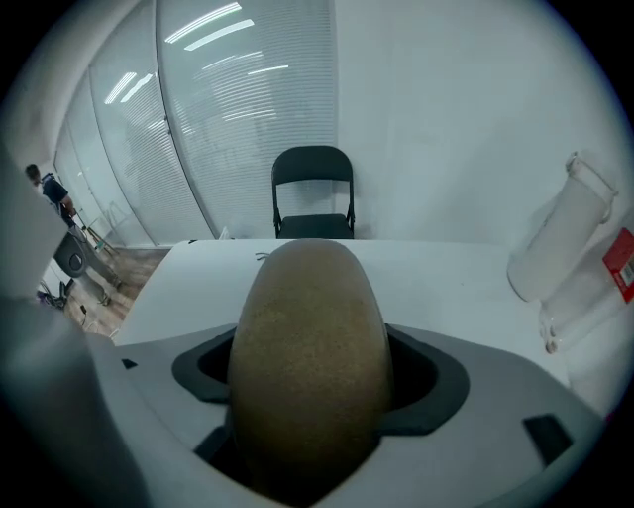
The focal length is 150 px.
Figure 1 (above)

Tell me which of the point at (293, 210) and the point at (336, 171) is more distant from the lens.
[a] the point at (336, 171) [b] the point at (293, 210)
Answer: b
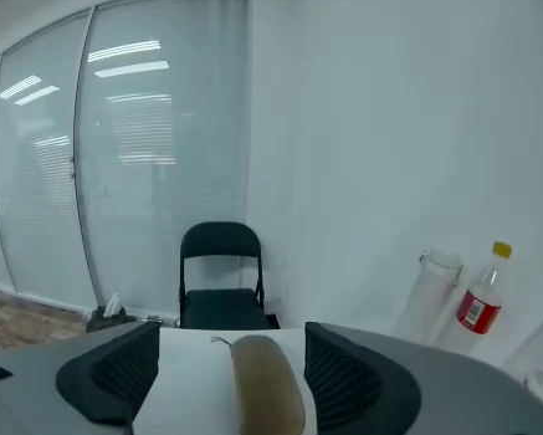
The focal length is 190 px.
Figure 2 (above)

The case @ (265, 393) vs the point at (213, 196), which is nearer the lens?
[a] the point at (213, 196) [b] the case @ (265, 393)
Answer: b
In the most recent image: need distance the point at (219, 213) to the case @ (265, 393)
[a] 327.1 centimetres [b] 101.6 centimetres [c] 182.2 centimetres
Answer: b
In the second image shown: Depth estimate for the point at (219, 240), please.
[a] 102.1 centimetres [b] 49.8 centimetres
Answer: a
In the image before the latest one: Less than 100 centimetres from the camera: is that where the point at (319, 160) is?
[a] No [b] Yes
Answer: b
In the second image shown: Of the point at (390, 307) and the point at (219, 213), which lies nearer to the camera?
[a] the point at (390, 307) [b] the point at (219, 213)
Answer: a
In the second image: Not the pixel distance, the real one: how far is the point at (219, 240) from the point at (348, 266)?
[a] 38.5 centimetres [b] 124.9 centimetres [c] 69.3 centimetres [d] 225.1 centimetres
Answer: c
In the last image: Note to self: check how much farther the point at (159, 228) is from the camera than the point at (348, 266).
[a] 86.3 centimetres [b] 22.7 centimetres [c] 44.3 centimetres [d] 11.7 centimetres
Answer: c
